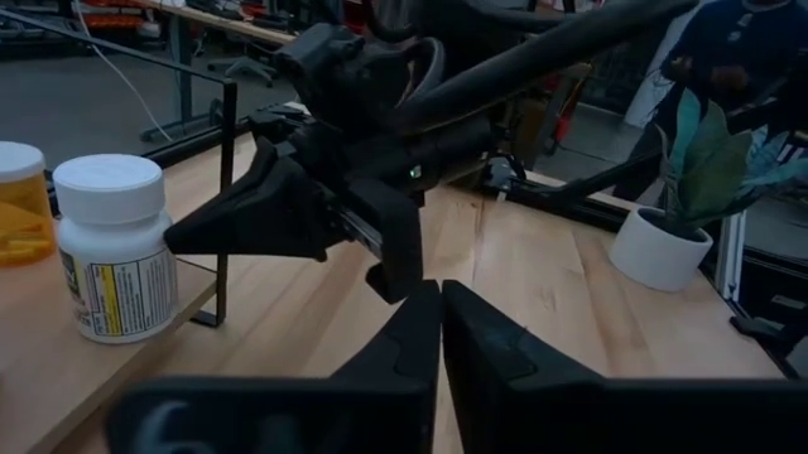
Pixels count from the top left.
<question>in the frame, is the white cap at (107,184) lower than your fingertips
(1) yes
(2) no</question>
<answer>(2)</answer>
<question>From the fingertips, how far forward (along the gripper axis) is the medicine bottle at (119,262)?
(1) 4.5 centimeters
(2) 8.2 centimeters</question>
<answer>(2)</answer>
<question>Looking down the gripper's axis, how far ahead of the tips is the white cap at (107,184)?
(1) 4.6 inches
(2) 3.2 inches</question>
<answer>(2)</answer>
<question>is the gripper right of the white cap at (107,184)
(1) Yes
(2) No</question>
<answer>(1)</answer>
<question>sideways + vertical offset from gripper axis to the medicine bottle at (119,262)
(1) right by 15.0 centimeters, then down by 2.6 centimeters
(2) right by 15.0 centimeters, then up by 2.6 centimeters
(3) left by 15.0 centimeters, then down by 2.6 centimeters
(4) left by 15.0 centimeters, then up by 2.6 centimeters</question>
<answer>(3)</answer>
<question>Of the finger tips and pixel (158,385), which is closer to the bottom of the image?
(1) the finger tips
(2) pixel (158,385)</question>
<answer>(2)</answer>
